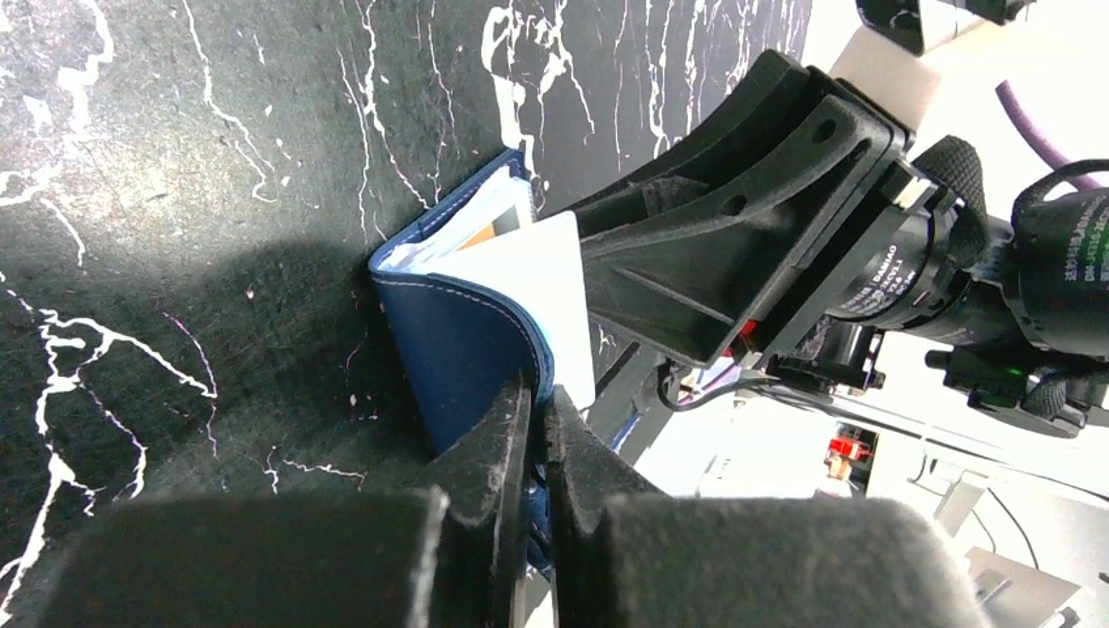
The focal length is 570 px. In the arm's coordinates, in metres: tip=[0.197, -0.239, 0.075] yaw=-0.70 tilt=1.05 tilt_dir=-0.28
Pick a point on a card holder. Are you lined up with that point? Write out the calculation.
Card holder: at (467, 336)
Spot straight below the gripper: (454, 356)
Offset right in the image ≈ 0.001 m
Offset up in the image ≈ 0.007 m
Image right, in the arm's axes = (cos(yaw), sin(yaw)) = (cos(-0.70), sin(-0.70)) = (0.765, -0.644)
Image up, in the arm's axes = (-sin(yaw), cos(yaw)) = (0.644, 0.765)
Move = offset right · image right + offset up · image up = 0.001 · (0.765, -0.644) + 0.007 · (0.644, 0.765) = (0.005, 0.005) m
New position = tip + move = (0.197, -0.239) + (0.005, 0.005) = (0.202, -0.234) m
Length of the move = √(0.005² + 0.005²) = 0.007 m
Lined up (within 0.02 m)? 0.007 < 0.02, so yes
